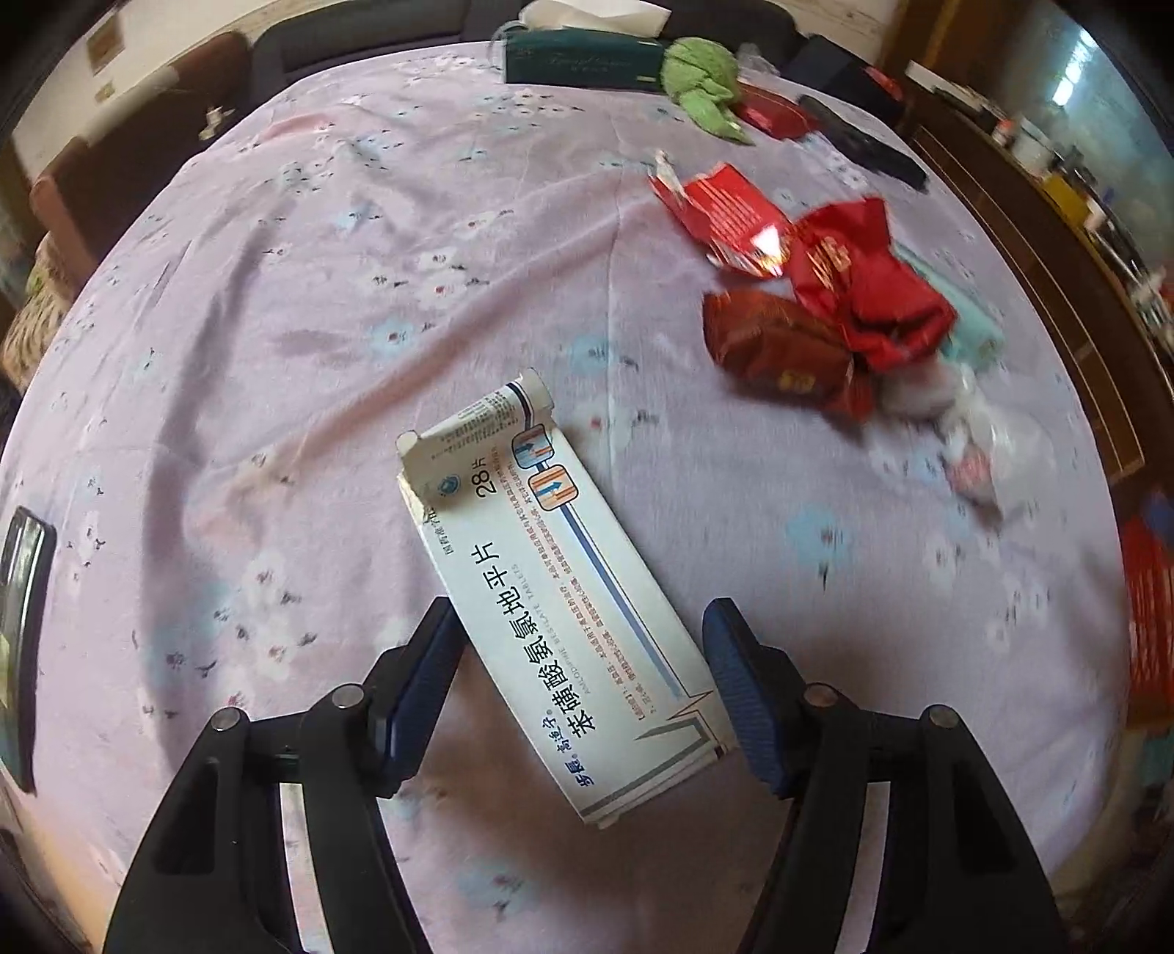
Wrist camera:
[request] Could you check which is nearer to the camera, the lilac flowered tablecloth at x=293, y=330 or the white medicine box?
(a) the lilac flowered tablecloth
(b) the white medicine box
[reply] b
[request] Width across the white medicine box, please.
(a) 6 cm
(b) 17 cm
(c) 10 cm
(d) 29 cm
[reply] a
